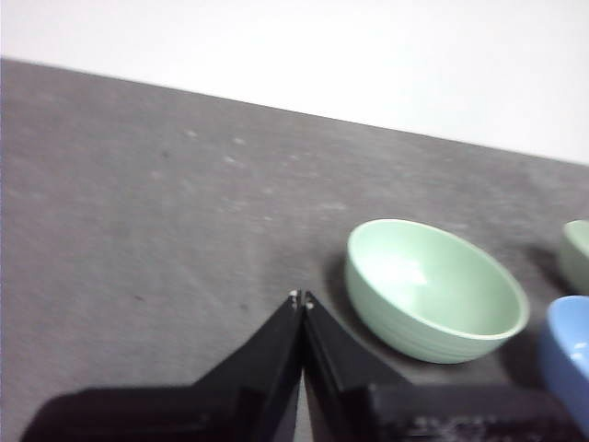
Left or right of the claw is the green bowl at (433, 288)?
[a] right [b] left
a

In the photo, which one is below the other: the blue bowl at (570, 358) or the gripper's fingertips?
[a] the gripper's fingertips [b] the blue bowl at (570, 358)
b

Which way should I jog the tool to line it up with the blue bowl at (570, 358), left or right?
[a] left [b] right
b

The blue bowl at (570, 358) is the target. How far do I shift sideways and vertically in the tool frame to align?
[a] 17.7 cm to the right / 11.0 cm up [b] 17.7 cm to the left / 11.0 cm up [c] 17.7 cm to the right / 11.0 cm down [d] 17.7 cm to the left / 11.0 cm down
c

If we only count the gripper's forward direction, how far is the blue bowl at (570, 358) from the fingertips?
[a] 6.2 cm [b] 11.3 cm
b

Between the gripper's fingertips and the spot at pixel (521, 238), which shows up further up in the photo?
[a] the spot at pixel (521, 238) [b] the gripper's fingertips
a

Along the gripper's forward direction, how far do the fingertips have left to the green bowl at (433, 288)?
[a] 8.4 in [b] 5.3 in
a

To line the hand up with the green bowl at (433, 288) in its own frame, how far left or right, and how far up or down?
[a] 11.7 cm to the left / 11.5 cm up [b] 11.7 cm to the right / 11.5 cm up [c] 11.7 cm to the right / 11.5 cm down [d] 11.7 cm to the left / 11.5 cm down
c

